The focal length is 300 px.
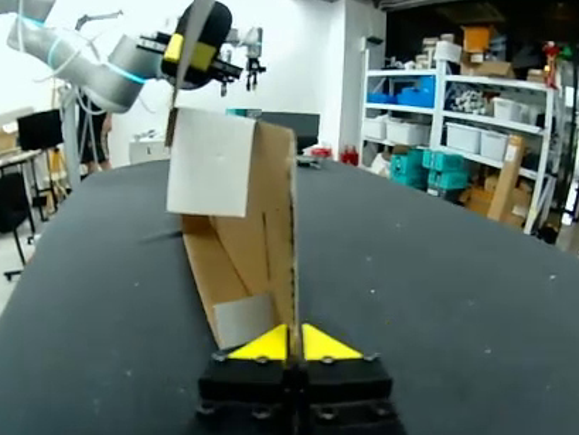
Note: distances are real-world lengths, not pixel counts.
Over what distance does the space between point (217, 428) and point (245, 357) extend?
0.030m

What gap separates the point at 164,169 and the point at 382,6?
4066mm

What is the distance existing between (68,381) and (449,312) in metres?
0.287

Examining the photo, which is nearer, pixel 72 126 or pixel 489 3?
pixel 72 126

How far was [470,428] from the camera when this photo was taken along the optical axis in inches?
4.34

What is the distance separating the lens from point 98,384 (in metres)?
0.129

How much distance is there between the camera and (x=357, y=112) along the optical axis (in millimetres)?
3628

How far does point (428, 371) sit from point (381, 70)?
402.8 cm

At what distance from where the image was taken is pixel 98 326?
17.5 centimetres

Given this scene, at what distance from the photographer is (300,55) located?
3319 millimetres

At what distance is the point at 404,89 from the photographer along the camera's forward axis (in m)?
2.910

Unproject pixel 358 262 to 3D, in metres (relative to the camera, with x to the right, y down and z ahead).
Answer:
(0.071, 0.047, 0.297)

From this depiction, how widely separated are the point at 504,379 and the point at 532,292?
0.492ft

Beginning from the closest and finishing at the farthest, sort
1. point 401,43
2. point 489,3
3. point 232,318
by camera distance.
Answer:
1. point 232,318
2. point 489,3
3. point 401,43

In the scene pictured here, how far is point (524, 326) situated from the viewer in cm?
18.5

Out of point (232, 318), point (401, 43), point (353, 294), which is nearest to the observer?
point (232, 318)

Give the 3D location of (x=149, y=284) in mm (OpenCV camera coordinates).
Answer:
(-123, 59, 236)

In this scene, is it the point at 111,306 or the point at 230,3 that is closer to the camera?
the point at 111,306

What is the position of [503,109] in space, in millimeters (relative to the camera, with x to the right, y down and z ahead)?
(1809, -906, 1911)

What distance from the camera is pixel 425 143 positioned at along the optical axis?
2.931 m

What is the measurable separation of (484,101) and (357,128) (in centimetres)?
181.2

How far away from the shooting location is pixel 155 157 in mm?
2637
